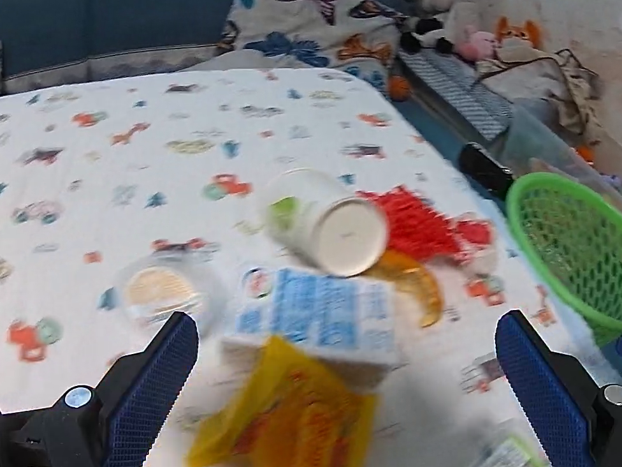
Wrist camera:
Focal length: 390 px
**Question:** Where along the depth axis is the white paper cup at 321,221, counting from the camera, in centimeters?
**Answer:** 24.4 cm

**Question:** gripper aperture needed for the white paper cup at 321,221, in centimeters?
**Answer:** 5.1 cm

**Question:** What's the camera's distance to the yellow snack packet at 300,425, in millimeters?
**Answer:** 179 mm

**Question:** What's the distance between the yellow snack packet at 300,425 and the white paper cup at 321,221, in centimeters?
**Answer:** 12.2 cm

